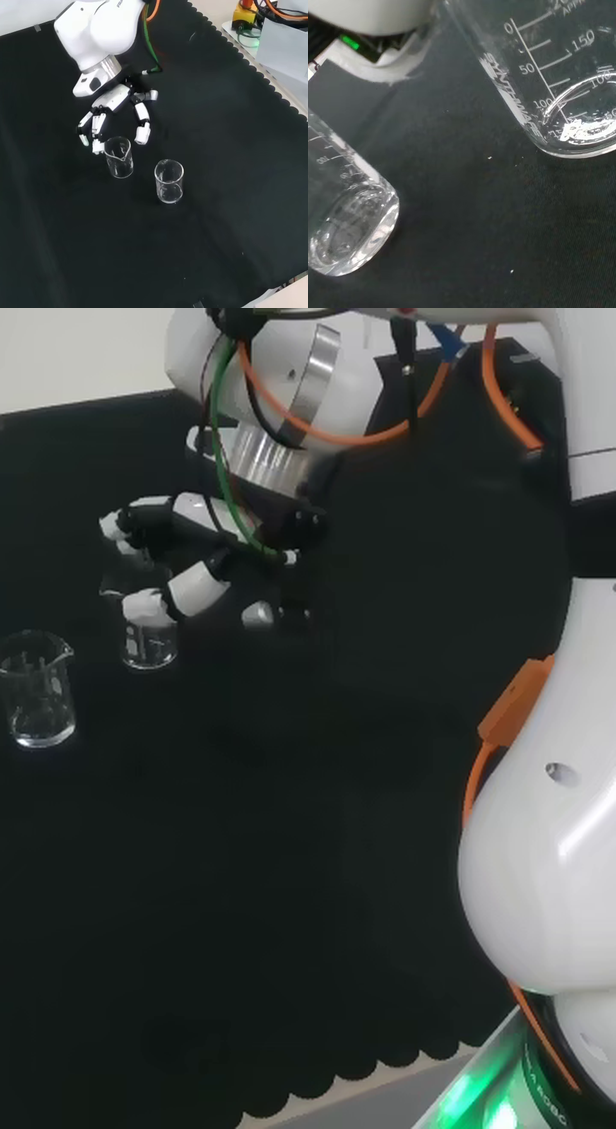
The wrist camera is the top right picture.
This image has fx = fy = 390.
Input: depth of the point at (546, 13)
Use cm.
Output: 13.5 cm.
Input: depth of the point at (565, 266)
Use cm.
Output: 15.2 cm.
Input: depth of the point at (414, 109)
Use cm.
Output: 31.2 cm.
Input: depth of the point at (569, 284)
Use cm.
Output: 14.6 cm.
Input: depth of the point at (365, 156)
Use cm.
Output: 30.2 cm.
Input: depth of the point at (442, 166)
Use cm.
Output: 23.8 cm.
